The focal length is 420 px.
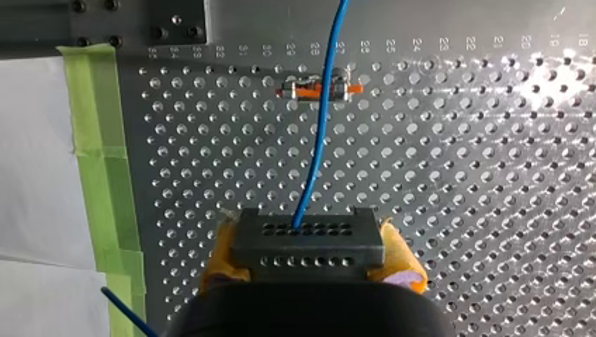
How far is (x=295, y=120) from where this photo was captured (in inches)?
14.14

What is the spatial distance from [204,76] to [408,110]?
173 mm

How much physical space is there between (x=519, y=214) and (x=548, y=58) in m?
0.12

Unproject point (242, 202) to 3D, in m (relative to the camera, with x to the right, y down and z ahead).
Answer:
(-0.053, 0.021, 0.388)

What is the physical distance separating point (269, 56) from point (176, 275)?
0.747 ft

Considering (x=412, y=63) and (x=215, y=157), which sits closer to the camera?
(x=412, y=63)

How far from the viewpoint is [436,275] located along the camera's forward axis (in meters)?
0.38

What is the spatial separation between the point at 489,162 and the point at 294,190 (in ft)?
0.54

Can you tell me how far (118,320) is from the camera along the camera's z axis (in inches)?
17.27

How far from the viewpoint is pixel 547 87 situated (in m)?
0.33

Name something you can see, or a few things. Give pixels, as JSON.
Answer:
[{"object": "blue cable", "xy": [314, 169]}, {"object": "connector", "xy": [307, 228]}, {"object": "orange-and-metal clip", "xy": [319, 89]}]

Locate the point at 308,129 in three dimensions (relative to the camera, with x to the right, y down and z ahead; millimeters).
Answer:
(7, -43, 359)

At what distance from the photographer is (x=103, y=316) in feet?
1.45

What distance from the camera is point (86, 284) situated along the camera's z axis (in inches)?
17.08

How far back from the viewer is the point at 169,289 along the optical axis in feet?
1.38

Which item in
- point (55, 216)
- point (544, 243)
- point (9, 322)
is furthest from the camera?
point (9, 322)

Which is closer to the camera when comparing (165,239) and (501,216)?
(501,216)

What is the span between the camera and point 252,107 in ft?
1.19
